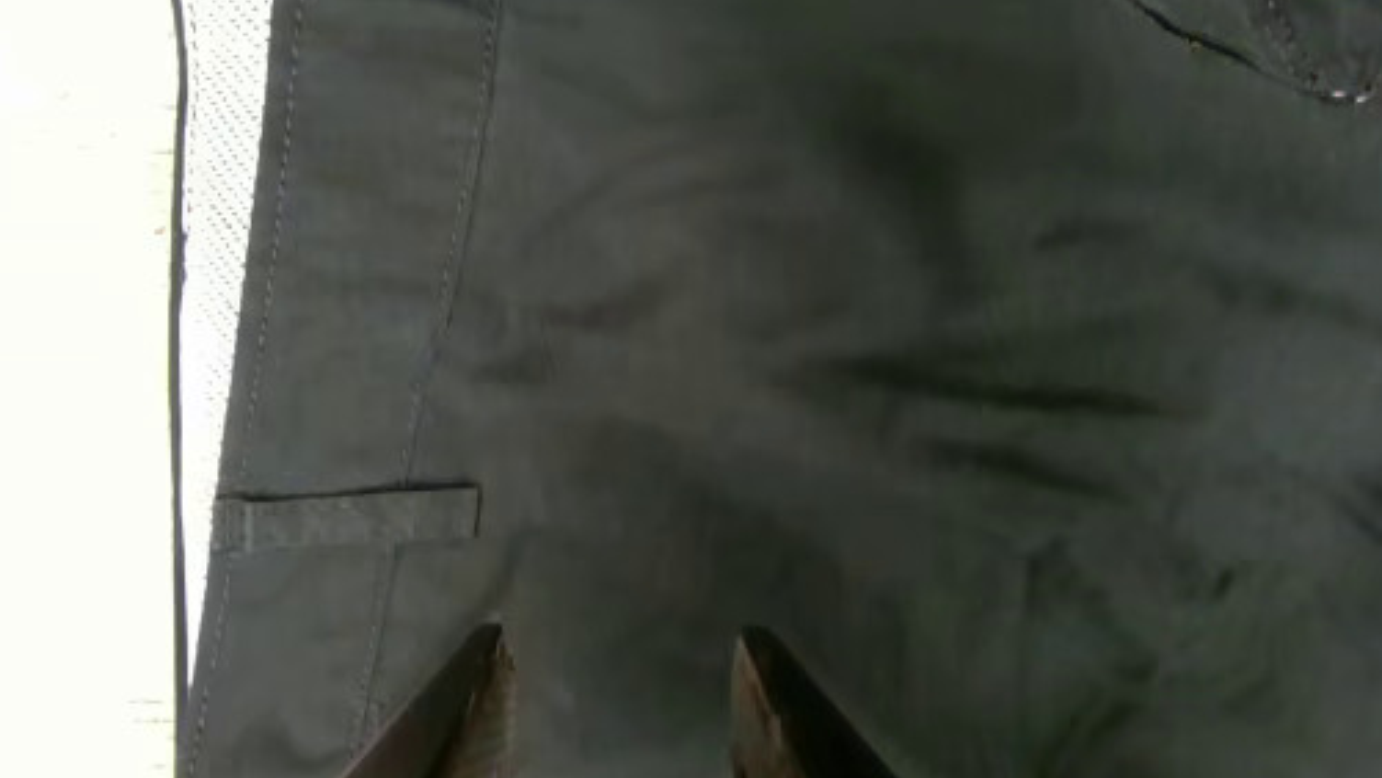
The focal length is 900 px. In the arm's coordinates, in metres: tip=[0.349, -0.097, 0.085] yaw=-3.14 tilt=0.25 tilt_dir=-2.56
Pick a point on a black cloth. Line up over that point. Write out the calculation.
Black cloth: pixel (878, 291)
Going straight down, the gripper lands at: (528, 368)
Error right in the image ≈ 0.077 m
Error up in the image ≈ 0.013 m
Image right, in the arm's axes = (cos(yaw), sin(yaw)) = (cos(-3.14), sin(-3.14)) = (-1.000, -0.002)
Image up, in the arm's axes = (-sin(yaw), cos(yaw)) = (0.002, -1.000)
Move = error right × image right + error up × image up = 0.077 × (-1.000, -0.002) + 0.013 × (0.002, -1.000) = (-0.077, -0.013) m
New position = tip + move = (0.349, -0.097) + (-0.077, -0.013) = (0.272, -0.110) m
Length of the move = √((-0.077)² + (-0.013)²) = 0.078 m
Lined up before the move (within 0.02 m)? 0.078 ≥ 0.02, so no
